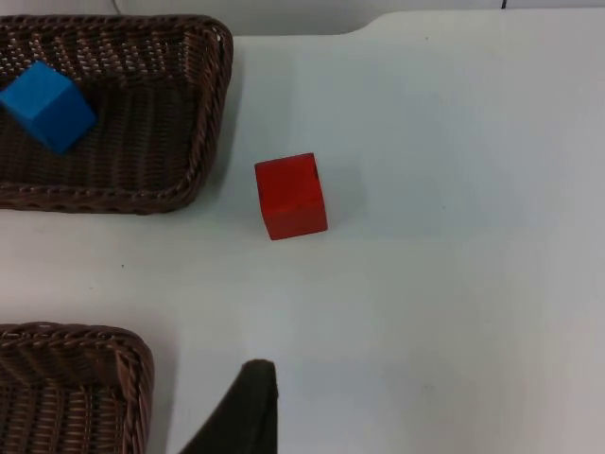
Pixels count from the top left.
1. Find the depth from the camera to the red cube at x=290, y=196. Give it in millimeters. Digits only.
448
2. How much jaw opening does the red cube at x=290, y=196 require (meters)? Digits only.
0.049
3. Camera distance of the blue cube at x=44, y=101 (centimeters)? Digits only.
48.8
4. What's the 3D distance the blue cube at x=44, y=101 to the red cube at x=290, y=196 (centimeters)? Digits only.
22.6
